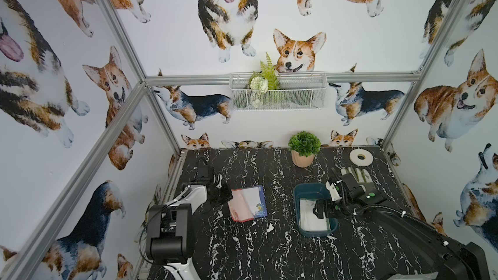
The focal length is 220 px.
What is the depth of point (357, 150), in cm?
122.4
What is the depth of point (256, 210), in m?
0.986
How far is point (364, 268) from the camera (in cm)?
83.0
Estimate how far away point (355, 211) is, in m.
0.591
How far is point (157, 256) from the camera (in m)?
0.490
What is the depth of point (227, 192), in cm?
87.4
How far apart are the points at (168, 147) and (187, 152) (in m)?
0.098
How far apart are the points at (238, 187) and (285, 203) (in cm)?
24.3
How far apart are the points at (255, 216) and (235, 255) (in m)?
0.182
